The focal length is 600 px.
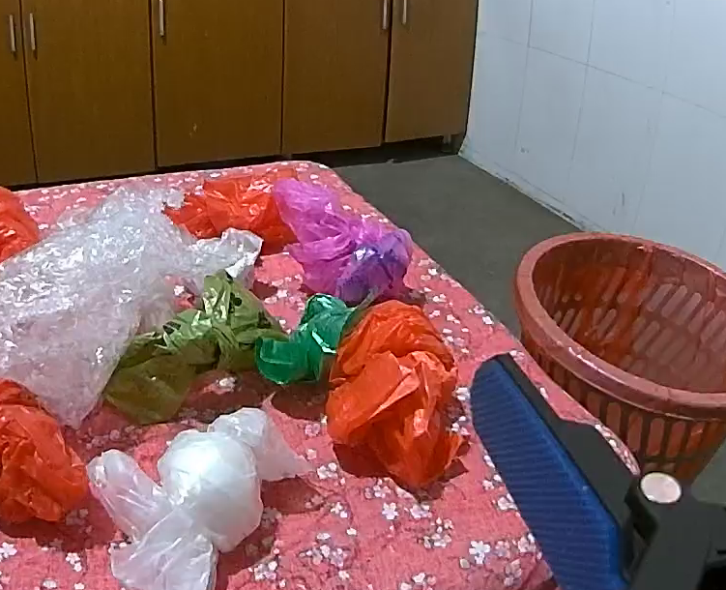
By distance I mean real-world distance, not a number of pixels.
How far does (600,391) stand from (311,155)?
181.3 centimetres

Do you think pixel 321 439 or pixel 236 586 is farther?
pixel 321 439

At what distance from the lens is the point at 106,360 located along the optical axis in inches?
11.68

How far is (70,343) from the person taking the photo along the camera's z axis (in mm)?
281

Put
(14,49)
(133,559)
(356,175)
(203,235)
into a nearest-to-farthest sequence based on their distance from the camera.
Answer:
(133,559)
(203,235)
(14,49)
(356,175)

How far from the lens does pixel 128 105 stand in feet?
5.230

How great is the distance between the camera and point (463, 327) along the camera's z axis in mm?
446

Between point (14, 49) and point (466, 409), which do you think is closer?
point (466, 409)

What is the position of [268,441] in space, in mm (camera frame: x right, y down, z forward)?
(-42, 70, 275)

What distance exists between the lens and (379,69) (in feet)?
6.254

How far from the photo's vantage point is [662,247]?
1.952ft

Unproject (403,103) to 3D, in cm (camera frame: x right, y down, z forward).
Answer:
(15.7, -65.9, 202.1)

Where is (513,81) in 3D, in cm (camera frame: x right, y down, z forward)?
(53.9, -69.4, 190.2)

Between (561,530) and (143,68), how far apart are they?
5.740 feet

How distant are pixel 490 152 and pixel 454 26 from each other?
0.466m

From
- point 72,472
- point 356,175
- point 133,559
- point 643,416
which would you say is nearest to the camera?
point 133,559

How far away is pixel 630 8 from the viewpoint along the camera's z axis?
138.7 cm

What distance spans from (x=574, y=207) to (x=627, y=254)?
4.167ft

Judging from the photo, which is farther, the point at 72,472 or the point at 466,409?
the point at 466,409

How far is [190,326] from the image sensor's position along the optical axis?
12.23 inches

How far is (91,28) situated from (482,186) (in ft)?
4.510

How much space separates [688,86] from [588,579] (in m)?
1.566

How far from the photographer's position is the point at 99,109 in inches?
61.37
